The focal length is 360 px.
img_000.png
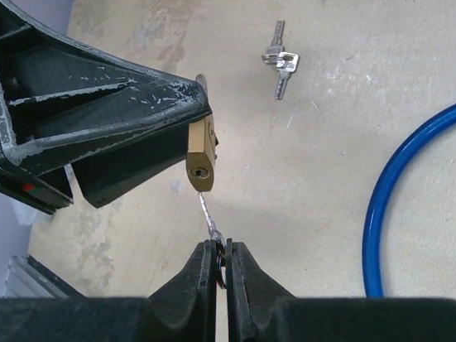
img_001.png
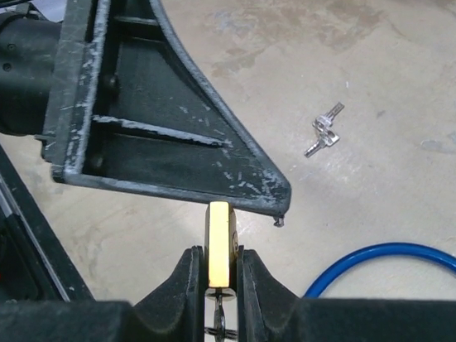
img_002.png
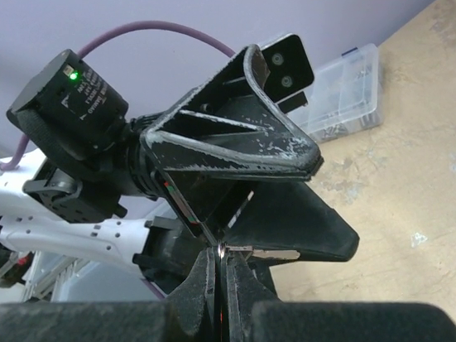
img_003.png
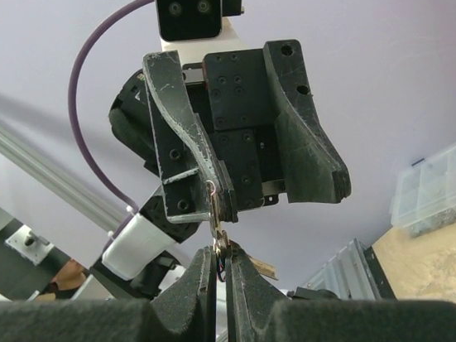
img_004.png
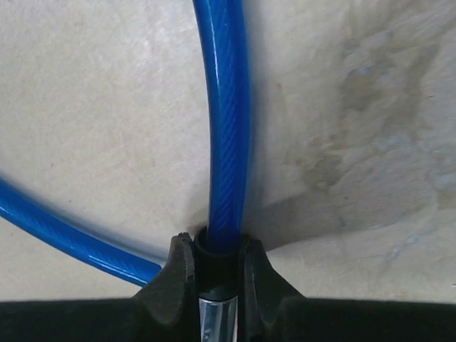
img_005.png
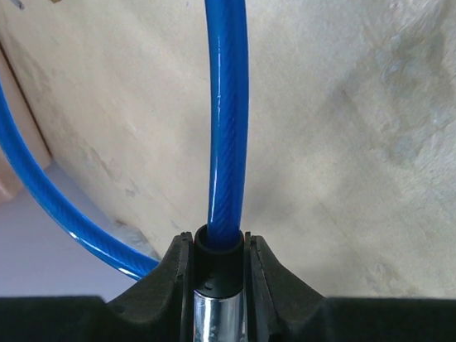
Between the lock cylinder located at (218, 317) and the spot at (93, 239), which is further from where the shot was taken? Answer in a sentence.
The spot at (93, 239), it's more distant.

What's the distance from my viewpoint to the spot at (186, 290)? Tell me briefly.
About 10.0 cm from the camera.

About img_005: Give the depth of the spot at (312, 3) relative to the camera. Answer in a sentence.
The depth is 13.4 cm.

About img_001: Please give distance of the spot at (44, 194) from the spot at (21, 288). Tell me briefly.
Just about 12.3 cm.

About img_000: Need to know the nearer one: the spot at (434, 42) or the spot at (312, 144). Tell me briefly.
Closer: the spot at (434, 42)

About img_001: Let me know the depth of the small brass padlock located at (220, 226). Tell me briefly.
Somewhere near 12.7 cm.

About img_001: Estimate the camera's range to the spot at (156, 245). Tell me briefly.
Around 40.4 cm.

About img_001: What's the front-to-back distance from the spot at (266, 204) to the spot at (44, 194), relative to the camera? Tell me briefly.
About 33.9 cm further away.

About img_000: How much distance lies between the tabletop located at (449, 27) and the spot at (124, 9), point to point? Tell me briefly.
About 41.5 cm, straight-line.

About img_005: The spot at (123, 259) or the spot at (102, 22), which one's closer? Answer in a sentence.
Pretty sure it's the spot at (123, 259).

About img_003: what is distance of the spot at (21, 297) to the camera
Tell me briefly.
Around 105.6 cm.

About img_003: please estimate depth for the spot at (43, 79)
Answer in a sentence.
It's roughly 69.5 cm from the lens.

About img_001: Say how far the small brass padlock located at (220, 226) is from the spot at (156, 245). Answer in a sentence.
It comes to 29.5 cm.

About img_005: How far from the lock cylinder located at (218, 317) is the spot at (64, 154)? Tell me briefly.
Straight line: 58.7 cm.

